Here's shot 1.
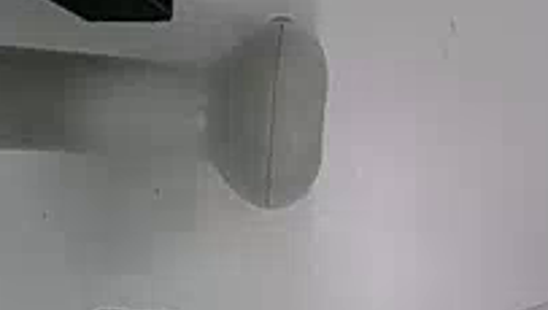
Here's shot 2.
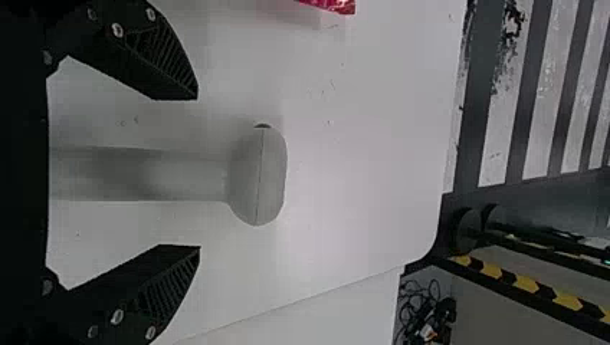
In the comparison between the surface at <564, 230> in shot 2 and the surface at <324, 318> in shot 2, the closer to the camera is the surface at <324, 318> in shot 2.
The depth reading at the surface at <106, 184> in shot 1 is 24.0 cm.
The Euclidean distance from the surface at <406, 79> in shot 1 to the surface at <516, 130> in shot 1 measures 9.3 cm.
